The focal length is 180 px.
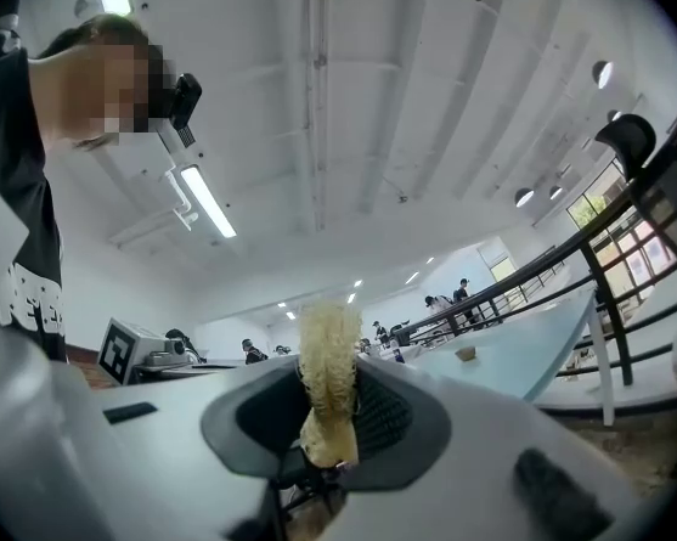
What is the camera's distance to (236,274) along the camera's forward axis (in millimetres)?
3454

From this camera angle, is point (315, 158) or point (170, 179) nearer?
point (170, 179)

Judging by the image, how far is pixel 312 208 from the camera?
327.9cm

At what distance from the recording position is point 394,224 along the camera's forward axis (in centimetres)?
430.8

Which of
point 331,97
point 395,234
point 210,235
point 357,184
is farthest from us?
point 395,234

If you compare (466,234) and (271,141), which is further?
(466,234)

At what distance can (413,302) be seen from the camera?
680.7cm

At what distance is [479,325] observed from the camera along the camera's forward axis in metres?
1.480

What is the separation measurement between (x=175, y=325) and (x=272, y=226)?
260.1cm

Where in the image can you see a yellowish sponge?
(326, 362)

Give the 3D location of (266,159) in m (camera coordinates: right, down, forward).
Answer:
(-1.022, -1.596, 2.287)

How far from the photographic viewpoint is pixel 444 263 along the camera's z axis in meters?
6.395

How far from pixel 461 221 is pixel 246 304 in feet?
18.951

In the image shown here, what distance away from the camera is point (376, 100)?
81.37 inches

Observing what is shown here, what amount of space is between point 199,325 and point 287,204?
3067 millimetres

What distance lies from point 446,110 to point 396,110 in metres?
1.277

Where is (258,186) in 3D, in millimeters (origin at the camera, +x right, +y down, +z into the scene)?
(-1268, -1335, 2608)

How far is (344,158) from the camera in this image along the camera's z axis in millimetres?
2831
